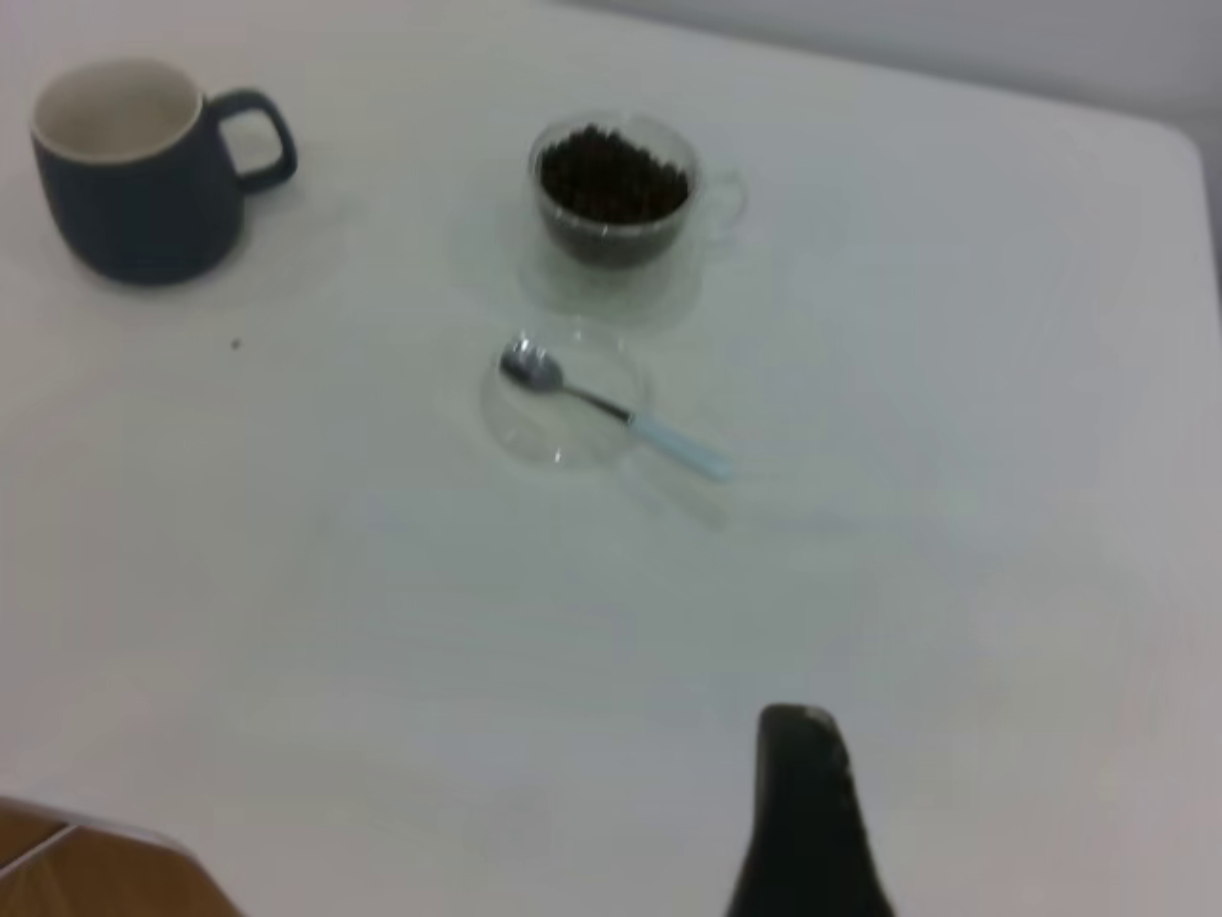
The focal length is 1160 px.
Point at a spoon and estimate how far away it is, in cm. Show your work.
Location: (527, 363)
Edges: (503, 349), (720, 481)
Size in pixels = √((720 - 503)² + (481 - 349)²) = 254 px
True size ≈ 13.1 cm
Depth = focal length × true size / size in pixels = 1160 × 13.1 / 254 = 59.8 cm
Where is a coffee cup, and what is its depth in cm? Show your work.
Location: (146, 190)
Edges: (146, 59), (190, 278)
Size in pixels = √((190 - 146)² + (278 - 59)²) = 223 px
True size ≈ 10.6 cm
Depth = focal length × true size / size in pixels = 1160 × 10.6 / 223 = 55.1 cm
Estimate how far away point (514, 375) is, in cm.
58.7
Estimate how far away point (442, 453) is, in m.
0.558
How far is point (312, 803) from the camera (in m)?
0.460
